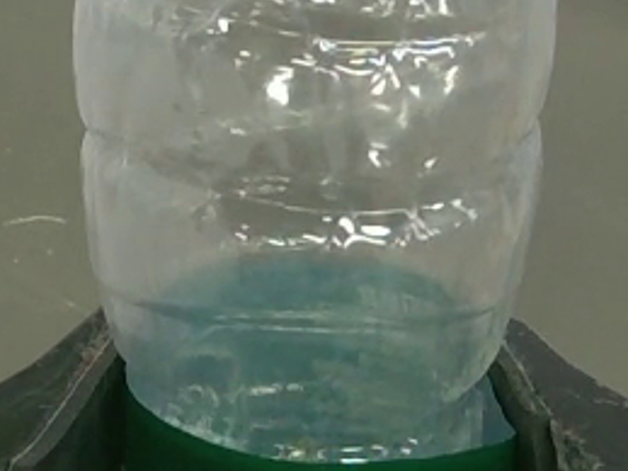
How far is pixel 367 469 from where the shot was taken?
9.1 centimetres

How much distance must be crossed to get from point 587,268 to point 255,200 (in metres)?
0.52

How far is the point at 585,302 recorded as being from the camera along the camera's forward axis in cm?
56.6

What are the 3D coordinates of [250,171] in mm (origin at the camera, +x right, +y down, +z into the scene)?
(-6, -6, 88)

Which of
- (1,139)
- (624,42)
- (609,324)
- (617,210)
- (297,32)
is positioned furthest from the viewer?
(624,42)

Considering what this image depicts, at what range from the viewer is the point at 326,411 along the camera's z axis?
92 mm

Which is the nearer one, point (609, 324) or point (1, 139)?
point (609, 324)

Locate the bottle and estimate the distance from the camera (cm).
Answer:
(314, 91), 8.5 cm

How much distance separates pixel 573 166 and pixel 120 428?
55.9 centimetres

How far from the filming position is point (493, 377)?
10.8 cm

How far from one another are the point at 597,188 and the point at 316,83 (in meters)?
0.56

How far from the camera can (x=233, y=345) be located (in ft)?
0.30

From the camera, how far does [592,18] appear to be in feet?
2.34

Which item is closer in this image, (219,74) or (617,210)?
(219,74)

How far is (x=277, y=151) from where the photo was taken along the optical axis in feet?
0.28

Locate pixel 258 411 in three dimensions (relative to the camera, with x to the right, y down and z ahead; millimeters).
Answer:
(-5, 17, 92)

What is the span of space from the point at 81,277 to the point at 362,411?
507mm

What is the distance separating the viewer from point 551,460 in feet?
0.28
